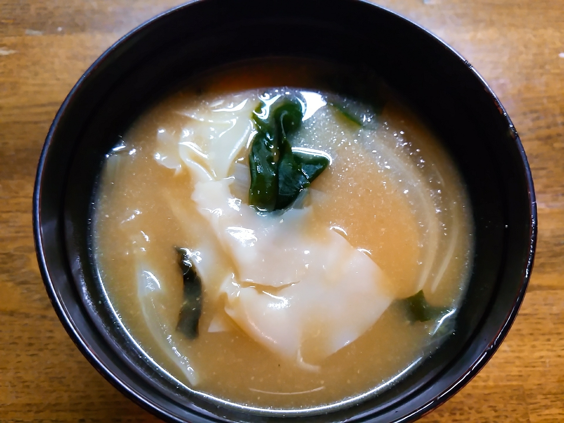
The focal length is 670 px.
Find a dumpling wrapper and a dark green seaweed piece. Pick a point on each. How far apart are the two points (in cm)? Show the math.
Dumpling wrapper: pixel (277, 251), depth ≈ 15.7 cm
Dark green seaweed piece: pixel (279, 155), depth ≈ 16.3 cm
Offset across the image ≈ 2.3 cm
Depth offset = 16.3 − 15.7 = 0.6 cm
Straight-line distance = √(offset across the image² + depth offset²) = √(2.3² + 0.6²) = 2.4 cm
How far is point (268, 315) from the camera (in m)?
0.153
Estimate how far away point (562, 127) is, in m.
0.170
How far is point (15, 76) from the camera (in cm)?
16.9
